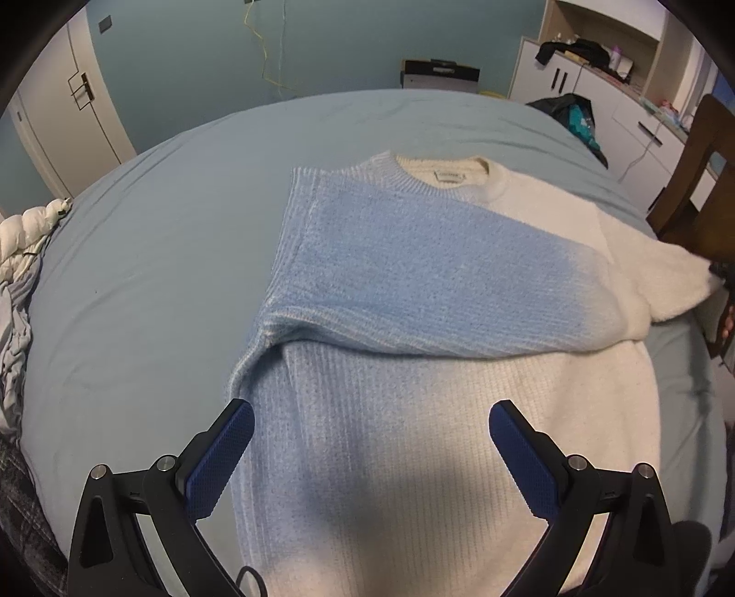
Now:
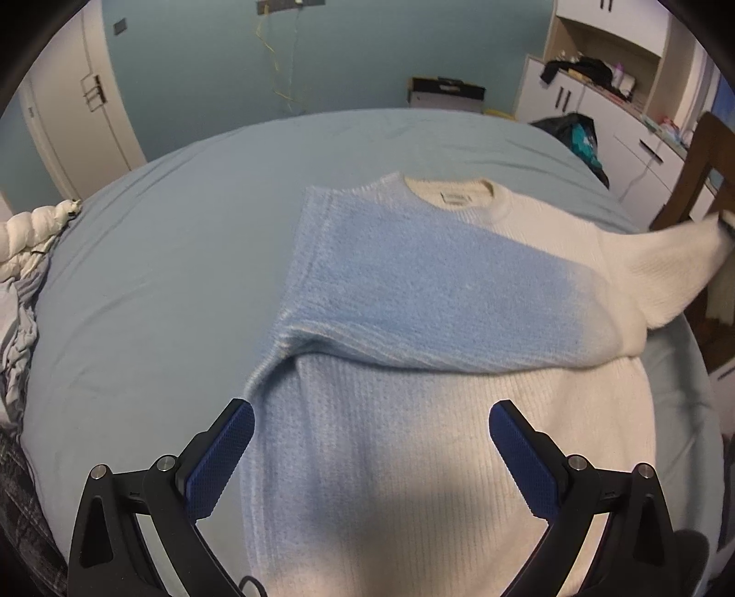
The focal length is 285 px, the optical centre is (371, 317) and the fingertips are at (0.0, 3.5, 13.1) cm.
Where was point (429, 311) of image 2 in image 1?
[423, 293]
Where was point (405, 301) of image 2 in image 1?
[397, 283]
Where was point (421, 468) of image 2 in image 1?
[416, 460]
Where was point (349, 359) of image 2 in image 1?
[338, 346]
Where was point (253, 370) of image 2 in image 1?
[238, 361]
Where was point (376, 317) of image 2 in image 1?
[366, 301]
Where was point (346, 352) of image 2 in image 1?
[334, 338]
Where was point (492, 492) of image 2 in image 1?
[492, 485]
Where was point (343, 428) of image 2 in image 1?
[333, 420]
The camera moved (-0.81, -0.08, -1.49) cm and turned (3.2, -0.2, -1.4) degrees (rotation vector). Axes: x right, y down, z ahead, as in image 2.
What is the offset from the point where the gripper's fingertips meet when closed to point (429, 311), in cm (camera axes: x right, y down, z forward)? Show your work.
Match in image 1: (423, 293)
Lens distortion: small
Corrected for the turn = (423, 293) rotated by (-3.2, 0.2, 1.4) degrees = (424, 310)
Disparity in x = 424 - 429 = -5 px, too small to triangulate
Depth ≈ 28.7 cm
Right of the camera = (x - centre x) · depth / focal length = (429 - 371) · 28.7 / 285 = 5.8 cm
Down from the camera = (y - centre y) · depth / focal length = (311 - 317) · 28.7 / 285 = -0.6 cm
From the fingertips = (right, down, depth) - fingertips = (5.8, -0.6, 28.7) - (0.0, 3.5, 13.1) = (5.8, -4.1, 15.6) cm
Is that point where the fingertips would close? no
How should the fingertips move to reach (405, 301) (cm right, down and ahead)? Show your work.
Match in image 1: (397, 283)
Lens distortion: small
Corrected for the turn = (397, 283) rotated by (-3.2, 0.2, 1.4) degrees = (398, 300)
Disparity in x = 398 - 405 = -7 px, too small to triangulate
Depth ≈ 29.1 cm
Right of the camera = (x - centre x) · depth / focal length = (405 - 371) · 29.1 / 285 = 3.5 cm
Down from the camera = (y - centre y) · depth / focal length = (301 - 317) · 29.1 / 285 = -1.6 cm
From the fingertips = (right, down, depth) - fingertips = (3.5, -1.6, 29.1) - (0.0, 3.5, 13.1) = (3.5, -5.1, 16.0) cm
Is that point where the fingertips would close? no
